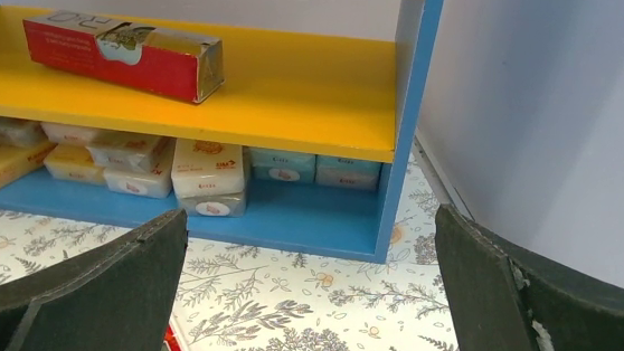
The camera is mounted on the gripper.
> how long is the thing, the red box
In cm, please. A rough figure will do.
19
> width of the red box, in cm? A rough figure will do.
6
